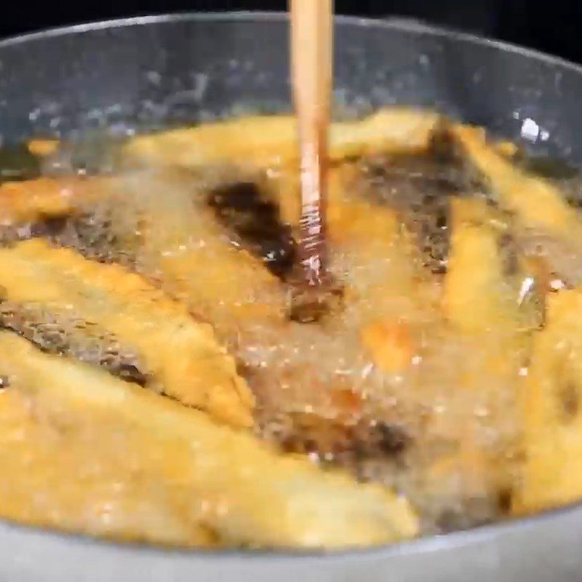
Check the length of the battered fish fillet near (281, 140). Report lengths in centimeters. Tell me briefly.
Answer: My estimate is 11.0 centimeters.
